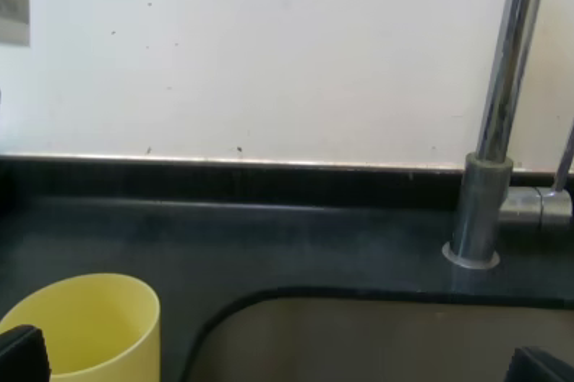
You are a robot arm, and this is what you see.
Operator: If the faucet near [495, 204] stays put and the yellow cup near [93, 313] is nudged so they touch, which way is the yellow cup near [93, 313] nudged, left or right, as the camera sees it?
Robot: Right
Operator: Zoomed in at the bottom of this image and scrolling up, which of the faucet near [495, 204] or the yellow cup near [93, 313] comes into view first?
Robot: The yellow cup
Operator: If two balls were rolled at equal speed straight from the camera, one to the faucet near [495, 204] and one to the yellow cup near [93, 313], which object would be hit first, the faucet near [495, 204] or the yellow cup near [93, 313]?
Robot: The yellow cup
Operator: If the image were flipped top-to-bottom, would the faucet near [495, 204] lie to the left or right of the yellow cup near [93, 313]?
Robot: Right
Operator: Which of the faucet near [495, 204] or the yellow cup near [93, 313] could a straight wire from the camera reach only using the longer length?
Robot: The faucet
